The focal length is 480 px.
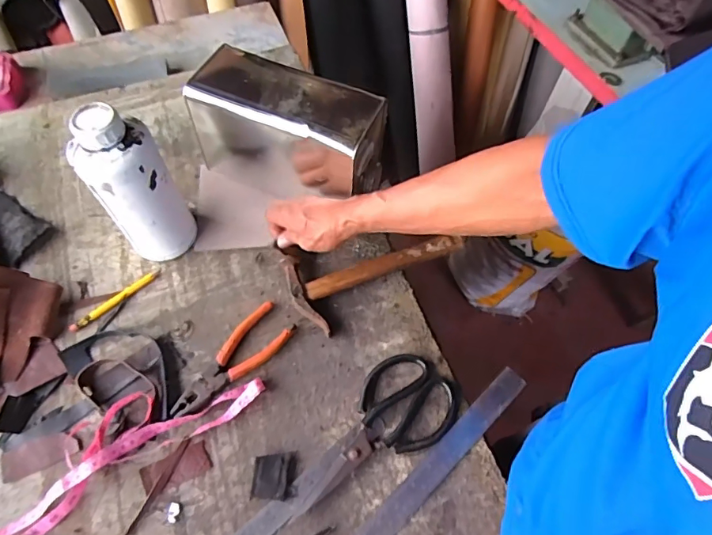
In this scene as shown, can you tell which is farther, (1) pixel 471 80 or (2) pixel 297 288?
(1) pixel 471 80

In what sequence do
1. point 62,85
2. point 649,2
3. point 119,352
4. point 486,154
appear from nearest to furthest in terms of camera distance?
point 486,154 → point 119,352 → point 649,2 → point 62,85

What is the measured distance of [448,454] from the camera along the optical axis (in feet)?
1.723

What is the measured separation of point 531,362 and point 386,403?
107.6cm

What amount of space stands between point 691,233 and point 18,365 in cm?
68.6

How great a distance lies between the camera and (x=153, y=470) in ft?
1.702

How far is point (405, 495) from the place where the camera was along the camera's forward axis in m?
0.504

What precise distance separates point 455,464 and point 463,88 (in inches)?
61.74

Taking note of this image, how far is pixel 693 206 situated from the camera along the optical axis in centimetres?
26.1

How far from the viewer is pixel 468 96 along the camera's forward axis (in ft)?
5.951

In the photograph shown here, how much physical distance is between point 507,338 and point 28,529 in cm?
130.7

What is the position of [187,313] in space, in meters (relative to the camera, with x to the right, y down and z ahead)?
(-0.215, 0.059, 0.612)

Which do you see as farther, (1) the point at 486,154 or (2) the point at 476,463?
(2) the point at 476,463

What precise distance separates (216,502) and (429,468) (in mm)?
229

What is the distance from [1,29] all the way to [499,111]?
5.467 ft

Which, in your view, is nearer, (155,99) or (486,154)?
(486,154)

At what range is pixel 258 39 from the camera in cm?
92.6

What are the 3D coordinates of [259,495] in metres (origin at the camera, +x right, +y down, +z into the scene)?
(-0.101, 0.238, 0.502)

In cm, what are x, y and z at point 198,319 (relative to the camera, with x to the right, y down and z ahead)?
(-20.1, 6.6, 60.9)

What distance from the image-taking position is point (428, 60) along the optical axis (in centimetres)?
134.3

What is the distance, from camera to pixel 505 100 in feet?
6.036

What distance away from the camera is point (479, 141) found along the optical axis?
6.305 ft

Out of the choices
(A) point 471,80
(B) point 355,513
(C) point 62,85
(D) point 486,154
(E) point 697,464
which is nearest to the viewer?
(E) point 697,464
